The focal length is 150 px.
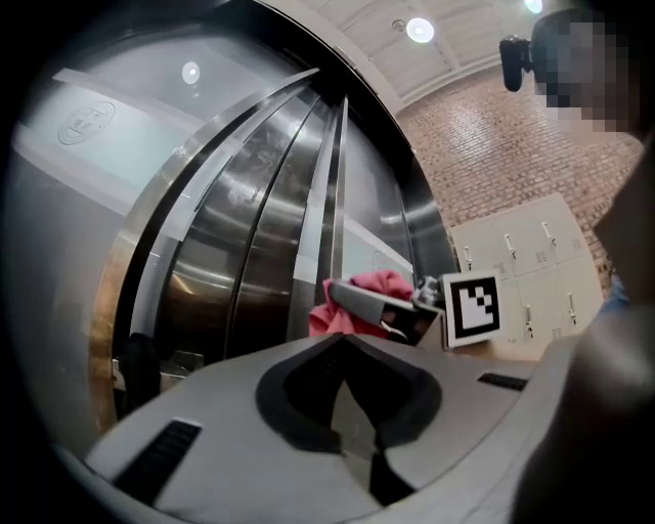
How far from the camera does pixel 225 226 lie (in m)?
0.203

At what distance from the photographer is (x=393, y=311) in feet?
0.478

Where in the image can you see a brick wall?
[481,133]

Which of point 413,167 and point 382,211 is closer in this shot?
point 382,211

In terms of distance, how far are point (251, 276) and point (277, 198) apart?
0.165 metres

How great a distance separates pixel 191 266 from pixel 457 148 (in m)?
2.518

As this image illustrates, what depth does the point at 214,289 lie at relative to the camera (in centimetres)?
17.5

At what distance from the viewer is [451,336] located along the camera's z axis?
105 millimetres

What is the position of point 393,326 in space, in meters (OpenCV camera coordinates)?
(0.061, 0.071, 0.147)

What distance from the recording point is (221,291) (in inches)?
7.12

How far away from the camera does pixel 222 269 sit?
0.188 m

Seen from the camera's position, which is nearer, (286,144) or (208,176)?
(208,176)

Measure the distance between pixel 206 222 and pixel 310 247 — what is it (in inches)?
7.75

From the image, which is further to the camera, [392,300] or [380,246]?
[380,246]

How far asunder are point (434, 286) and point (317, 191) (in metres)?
0.344

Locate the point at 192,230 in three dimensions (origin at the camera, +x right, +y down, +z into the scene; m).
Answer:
(-0.196, -0.039, 0.168)

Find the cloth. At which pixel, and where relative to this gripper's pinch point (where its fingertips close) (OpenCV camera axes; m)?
(368, 287), offset (0.032, -0.021, 0.066)

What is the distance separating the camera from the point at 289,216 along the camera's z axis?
296 millimetres

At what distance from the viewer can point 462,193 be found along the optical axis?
4.106 feet
